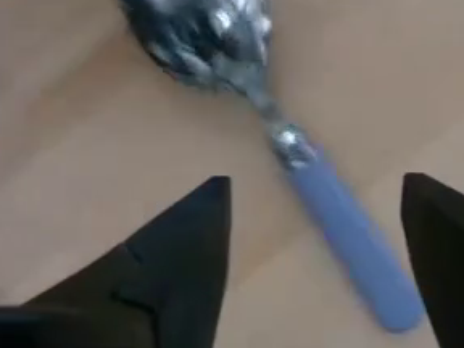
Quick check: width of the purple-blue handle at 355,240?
0.019 m

